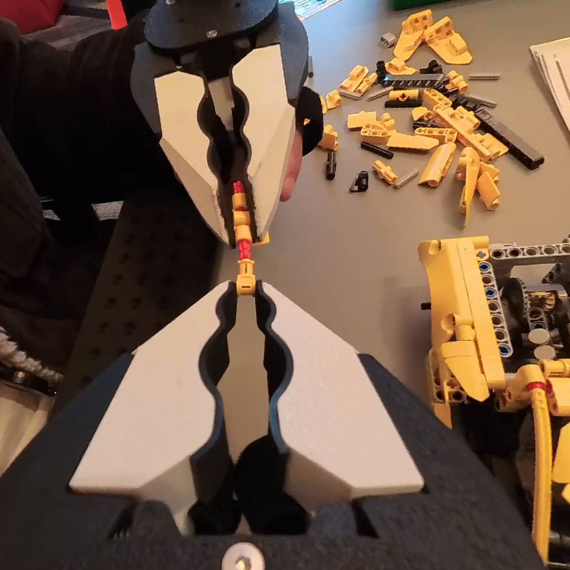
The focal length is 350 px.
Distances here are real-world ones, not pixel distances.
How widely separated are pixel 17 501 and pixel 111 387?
0.03 m

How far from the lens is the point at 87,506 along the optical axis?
0.05m

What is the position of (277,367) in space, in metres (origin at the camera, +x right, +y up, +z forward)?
(-0.003, -0.025, 0.102)

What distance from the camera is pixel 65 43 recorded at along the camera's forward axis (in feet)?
7.62

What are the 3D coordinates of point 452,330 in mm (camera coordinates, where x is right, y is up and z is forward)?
(86, -25, 193)

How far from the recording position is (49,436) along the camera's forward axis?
0.07 meters

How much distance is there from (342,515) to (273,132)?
15.3cm

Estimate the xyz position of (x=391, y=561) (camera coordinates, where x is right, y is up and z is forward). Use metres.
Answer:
(0.015, -0.039, 0.048)

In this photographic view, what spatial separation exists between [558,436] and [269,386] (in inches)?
5.65

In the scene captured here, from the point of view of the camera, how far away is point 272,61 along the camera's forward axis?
18.5 cm

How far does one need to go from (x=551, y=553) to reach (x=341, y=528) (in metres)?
0.14

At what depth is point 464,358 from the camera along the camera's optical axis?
0.588ft

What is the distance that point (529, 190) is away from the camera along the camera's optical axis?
282 millimetres

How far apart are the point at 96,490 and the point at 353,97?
0.39 meters

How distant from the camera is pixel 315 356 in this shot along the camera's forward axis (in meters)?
0.09

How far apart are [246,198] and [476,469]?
0.429ft

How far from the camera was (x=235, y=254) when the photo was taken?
11.68 inches

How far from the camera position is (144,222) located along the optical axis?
30.7cm
